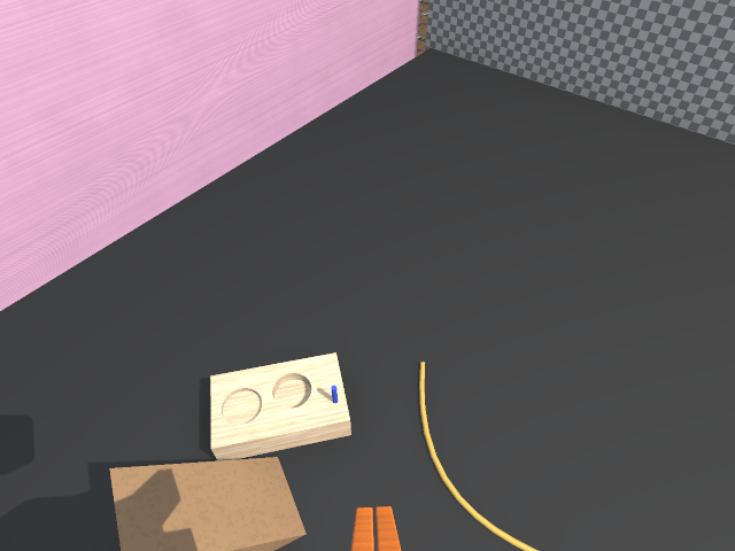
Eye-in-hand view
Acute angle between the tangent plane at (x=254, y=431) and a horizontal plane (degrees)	0°
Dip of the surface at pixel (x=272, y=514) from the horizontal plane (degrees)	42°
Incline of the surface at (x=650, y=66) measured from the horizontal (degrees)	90°
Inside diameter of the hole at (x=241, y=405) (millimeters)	34 millimeters
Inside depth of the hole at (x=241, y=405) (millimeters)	5 millimeters
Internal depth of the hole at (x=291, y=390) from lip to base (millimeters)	11 millimeters
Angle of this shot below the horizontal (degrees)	48°
